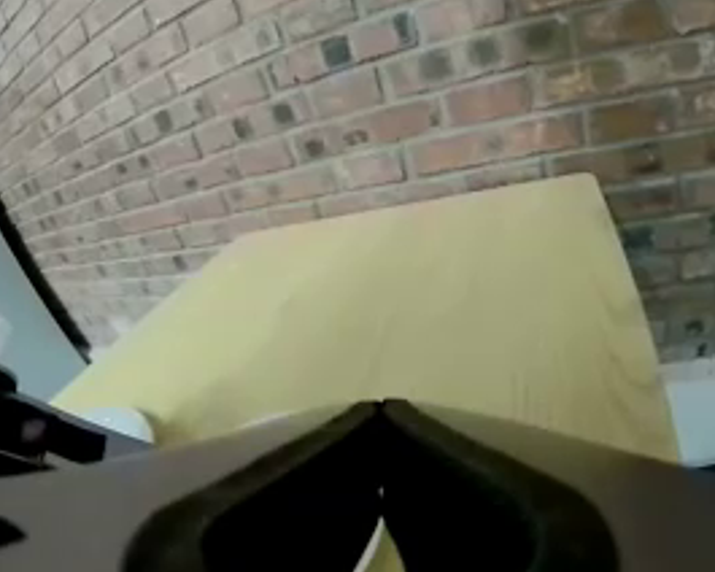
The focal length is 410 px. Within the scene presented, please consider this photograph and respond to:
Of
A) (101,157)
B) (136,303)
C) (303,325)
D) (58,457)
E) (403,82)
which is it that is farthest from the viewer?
(136,303)

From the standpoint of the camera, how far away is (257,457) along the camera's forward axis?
0.280 ft

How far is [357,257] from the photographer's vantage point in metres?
0.504

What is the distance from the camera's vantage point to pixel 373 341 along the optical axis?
35.7 cm

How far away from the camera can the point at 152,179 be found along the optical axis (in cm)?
77.9

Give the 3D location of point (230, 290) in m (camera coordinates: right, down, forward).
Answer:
(-0.176, 0.008, 0.561)

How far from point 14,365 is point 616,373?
1666mm

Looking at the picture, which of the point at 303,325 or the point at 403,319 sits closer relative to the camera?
the point at 403,319

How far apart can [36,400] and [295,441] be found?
0.186m

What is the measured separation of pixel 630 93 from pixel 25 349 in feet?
5.794

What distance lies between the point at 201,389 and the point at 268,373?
0.237ft

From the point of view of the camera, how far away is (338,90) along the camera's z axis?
20.82 inches

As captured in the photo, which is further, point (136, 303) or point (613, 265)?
point (136, 303)

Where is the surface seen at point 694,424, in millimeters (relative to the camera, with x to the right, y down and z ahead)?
(610, 285, 620)

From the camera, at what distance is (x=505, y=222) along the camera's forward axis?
0.444 metres

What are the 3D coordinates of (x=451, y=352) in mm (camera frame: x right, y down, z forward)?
(71, 52, 309)

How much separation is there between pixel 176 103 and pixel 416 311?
0.578m

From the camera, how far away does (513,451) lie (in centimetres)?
8.5

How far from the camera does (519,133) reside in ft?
1.569

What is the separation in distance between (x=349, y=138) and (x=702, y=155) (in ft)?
1.615

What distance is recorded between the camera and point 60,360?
1333mm

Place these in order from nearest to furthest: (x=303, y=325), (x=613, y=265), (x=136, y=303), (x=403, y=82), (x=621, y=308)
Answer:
1. (x=621, y=308)
2. (x=613, y=265)
3. (x=303, y=325)
4. (x=403, y=82)
5. (x=136, y=303)

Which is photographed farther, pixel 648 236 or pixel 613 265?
pixel 648 236
